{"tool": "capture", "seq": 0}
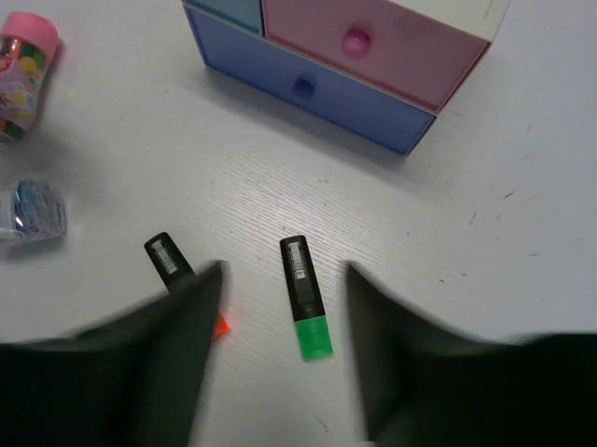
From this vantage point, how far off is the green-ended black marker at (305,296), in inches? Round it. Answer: 12
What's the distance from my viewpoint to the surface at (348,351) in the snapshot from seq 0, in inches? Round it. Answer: 12
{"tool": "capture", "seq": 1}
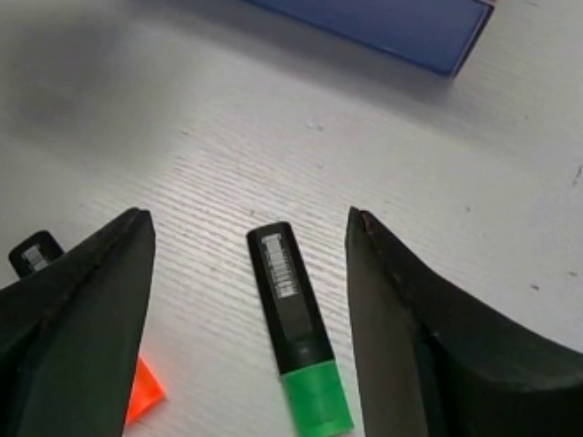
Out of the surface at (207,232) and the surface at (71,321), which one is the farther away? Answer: surface at (207,232)
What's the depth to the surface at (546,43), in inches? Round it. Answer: 16
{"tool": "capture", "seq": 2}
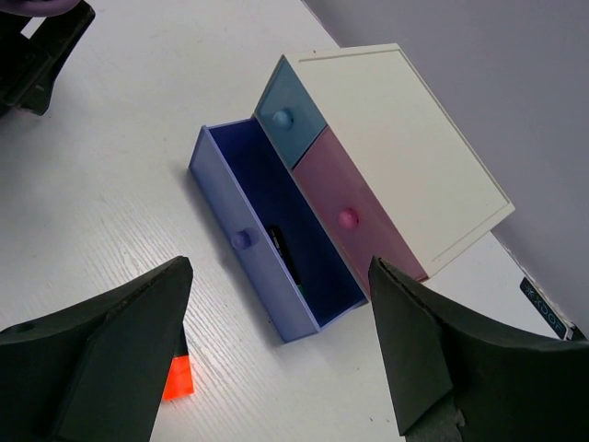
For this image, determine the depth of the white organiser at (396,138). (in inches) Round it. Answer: 13
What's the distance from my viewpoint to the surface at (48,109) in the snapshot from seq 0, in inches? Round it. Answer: 14
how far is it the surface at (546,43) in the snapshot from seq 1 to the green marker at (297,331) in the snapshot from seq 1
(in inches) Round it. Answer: 9
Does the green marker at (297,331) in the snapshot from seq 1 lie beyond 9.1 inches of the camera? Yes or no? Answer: yes
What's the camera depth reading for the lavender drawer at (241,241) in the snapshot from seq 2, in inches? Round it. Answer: 14
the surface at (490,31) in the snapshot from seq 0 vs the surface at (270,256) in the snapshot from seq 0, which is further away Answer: surface at (270,256) in the snapshot from seq 0
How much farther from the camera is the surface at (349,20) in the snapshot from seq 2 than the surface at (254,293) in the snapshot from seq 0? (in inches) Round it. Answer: 13
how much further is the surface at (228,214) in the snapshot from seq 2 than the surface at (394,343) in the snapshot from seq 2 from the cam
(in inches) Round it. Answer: 10
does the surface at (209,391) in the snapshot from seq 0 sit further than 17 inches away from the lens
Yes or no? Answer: no
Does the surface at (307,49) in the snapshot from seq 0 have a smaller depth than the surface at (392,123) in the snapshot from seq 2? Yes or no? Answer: yes
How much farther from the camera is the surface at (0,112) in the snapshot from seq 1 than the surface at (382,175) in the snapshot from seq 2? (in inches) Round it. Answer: 3
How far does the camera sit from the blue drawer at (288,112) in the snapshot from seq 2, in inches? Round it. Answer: 13
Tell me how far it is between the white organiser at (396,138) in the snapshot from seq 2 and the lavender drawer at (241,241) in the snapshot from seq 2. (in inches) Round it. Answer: 7
